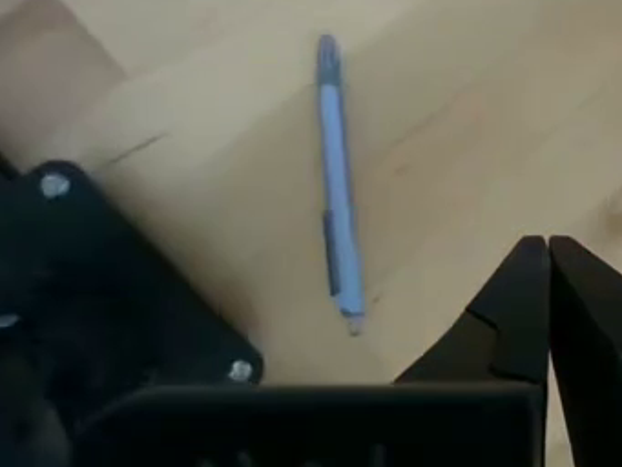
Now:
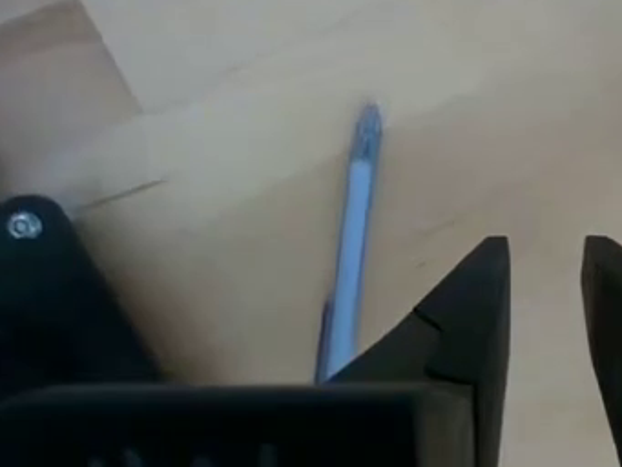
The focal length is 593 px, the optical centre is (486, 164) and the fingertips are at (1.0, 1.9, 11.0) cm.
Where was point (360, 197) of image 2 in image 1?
[333, 117]
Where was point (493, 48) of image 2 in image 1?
out of view
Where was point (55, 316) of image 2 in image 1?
[99, 257]
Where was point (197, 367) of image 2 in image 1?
[232, 289]
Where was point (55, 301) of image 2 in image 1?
[96, 245]
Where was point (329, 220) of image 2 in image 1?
[312, 143]
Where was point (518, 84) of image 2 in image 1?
out of view
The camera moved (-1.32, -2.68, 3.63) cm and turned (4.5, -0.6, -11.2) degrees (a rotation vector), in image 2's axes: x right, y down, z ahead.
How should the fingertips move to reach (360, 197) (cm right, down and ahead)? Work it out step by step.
In image 1: (333, 117)
Lens distortion: small
Corrected for the turn = (333, 117) rotated by (-4.5, 0.6, 11.2) degrees = (348, 135)
Shift in y = 135 - 197 = -62 px
Pixels from centre = 135 - 164 = -29 px
Depth = (focal length * move down - pixels from centre * move ahead) / shift = (593 * (-2.68) - (-29) * 3.63) / (-62) = (-1589.24 - (-105.27)) / (-62) = -1483.97 / (-62) = 23.9 cm
Right of the camera = (x - centre x) * depth / focal length = (360 - 486) * 23.9 / 593 = -5.1 cm
Down from the camera = (y - centre y) * depth / focal length = (197 - 164) * 23.9 / 593 = 1.3 cm
From the fingertips = (right, down, depth) - fingertips = (-5.1, 1.3, 23.9) - (1.0, 1.9, 11.0) = (-6.1, -0.6, 12.9) cm
Between the fingers? no
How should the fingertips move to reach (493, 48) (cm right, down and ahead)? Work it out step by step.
In image 1: out of view, so can't triangulate
Estimated depth ≈ 25.8 cm
Right of the camera = (x - centre x) * depth / focal length = (493 - 486) * 25.8 / 593 = 0.3 cm
Down from the camera = (y - centre y) * depth / focal length = (48 - 164) * 25.8 / 593 = -5.0 cm
From the fingertips = (right, down, depth) - fingertips = (0.3, -5.0, 25.8) - (1.0, 1.9, 11.0) = (-0.7, -6.9, 14.8) cm
Between the fingers? no
